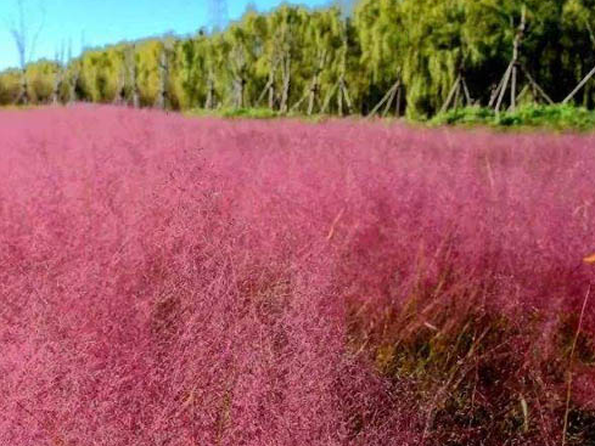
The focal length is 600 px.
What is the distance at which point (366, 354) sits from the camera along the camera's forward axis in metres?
2.02

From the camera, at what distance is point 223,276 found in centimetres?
182

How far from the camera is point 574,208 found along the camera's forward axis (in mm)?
3028

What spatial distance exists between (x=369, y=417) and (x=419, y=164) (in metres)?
2.57

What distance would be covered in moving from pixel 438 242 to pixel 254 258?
949mm

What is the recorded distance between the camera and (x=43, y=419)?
1218 millimetres

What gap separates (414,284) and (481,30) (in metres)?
19.1

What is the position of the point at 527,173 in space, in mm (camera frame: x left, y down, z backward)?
(-1452, -324, -4041)

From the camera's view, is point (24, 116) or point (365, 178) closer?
point (365, 178)

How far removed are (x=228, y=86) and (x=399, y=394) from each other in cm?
2985

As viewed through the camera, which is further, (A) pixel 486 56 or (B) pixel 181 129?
(A) pixel 486 56

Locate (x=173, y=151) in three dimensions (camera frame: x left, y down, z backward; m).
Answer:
(0.86, -0.50, -4.08)

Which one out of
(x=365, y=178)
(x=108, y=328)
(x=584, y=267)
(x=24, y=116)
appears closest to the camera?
(x=108, y=328)

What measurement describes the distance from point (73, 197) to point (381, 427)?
1907 mm

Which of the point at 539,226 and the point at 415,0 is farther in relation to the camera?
the point at 415,0

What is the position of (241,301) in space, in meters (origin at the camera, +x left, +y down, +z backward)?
(0.17, 0.23, -1.76)

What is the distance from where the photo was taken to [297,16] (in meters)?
27.0

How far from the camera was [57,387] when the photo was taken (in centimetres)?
129

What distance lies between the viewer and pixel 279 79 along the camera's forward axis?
93.0 ft

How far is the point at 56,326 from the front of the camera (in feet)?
5.04

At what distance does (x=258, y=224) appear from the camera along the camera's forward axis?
8.38 ft

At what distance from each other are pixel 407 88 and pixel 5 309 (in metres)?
23.1

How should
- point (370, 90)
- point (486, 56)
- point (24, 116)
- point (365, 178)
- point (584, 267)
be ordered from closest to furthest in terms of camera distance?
point (584, 267) < point (365, 178) < point (24, 116) < point (486, 56) < point (370, 90)
